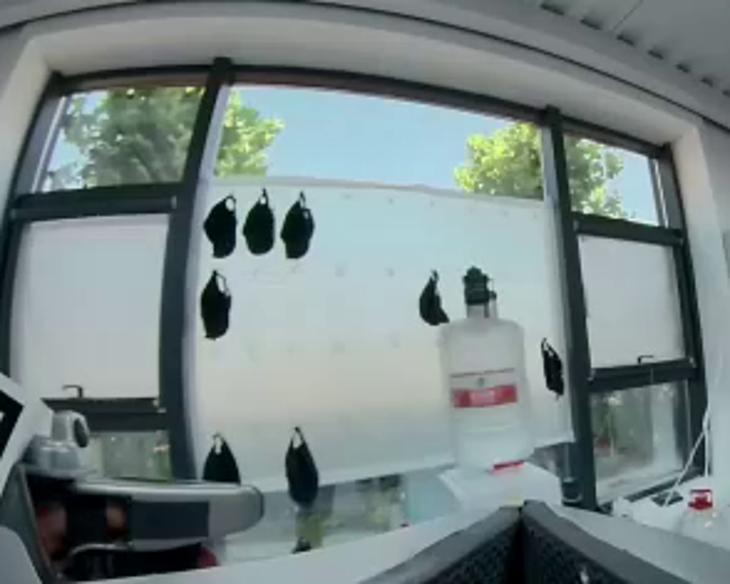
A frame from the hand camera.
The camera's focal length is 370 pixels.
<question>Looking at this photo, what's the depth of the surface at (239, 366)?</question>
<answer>about 1.55m</answer>
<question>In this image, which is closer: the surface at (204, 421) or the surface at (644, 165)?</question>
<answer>the surface at (204, 421)</answer>
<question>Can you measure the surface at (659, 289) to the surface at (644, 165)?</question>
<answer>about 0.89m</answer>
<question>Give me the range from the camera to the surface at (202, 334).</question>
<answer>about 1.56m</answer>
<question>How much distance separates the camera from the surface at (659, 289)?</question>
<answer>about 1.68m</answer>
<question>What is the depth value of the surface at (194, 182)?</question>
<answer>about 1.61m</answer>
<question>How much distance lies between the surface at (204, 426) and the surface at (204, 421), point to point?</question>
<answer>about 0.02m</answer>
